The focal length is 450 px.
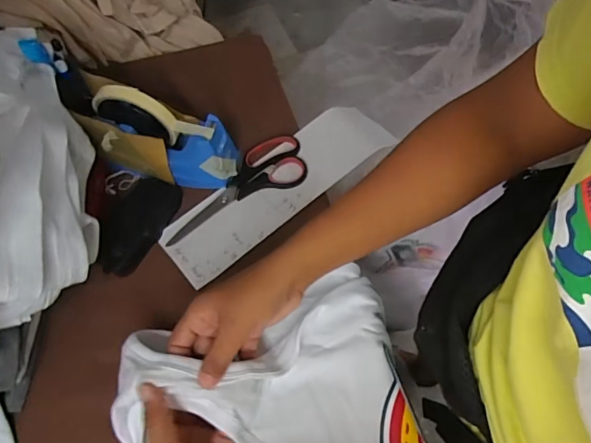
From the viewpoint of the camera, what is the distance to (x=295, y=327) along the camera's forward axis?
0.444m

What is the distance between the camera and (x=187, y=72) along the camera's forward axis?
589mm

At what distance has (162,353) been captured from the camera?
1.212 feet

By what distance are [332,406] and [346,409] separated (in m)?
0.013

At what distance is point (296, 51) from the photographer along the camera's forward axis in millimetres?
1648

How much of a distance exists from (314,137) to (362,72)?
0.360 m

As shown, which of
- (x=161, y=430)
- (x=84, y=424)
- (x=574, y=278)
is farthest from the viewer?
(x=84, y=424)

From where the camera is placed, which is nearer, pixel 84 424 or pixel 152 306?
pixel 84 424

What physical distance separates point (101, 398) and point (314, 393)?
0.203m

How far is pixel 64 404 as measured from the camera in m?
0.417

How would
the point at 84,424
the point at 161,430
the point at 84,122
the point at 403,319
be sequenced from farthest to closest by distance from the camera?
the point at 403,319 → the point at 84,122 → the point at 84,424 → the point at 161,430

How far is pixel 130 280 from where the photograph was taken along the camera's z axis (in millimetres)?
468

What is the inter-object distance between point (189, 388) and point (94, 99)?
30.1cm

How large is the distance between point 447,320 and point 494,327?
0.164 ft

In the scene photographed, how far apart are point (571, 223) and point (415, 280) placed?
707mm

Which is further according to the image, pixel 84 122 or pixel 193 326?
pixel 84 122

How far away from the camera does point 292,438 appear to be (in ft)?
1.332

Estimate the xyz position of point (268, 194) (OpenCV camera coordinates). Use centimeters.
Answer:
(-3.1, -3.1, 50.9)

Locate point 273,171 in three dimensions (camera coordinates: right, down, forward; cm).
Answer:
(-2.5, -5.7, 51.5)

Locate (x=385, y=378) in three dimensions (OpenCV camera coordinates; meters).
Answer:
(0.085, 0.149, 0.425)

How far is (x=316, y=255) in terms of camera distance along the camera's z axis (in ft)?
1.190

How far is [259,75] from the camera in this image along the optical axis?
0.575 metres
